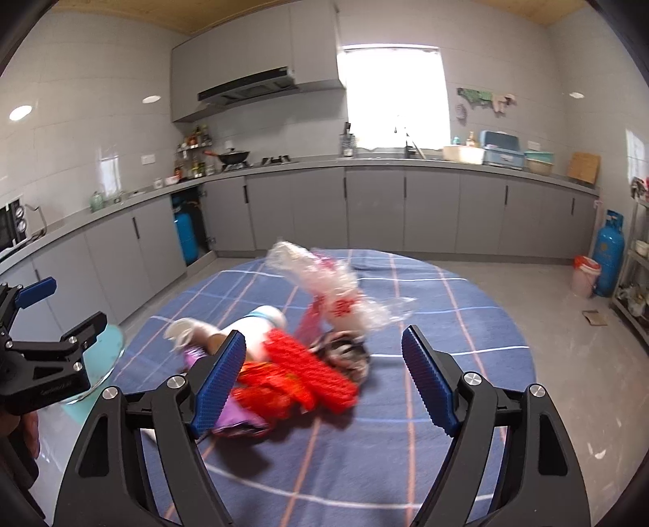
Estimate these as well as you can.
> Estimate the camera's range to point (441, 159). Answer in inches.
73.8
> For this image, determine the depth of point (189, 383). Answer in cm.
6.9
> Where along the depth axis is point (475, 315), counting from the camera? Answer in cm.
31.7
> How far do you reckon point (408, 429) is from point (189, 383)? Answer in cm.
20.3
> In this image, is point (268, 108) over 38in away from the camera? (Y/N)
Y.
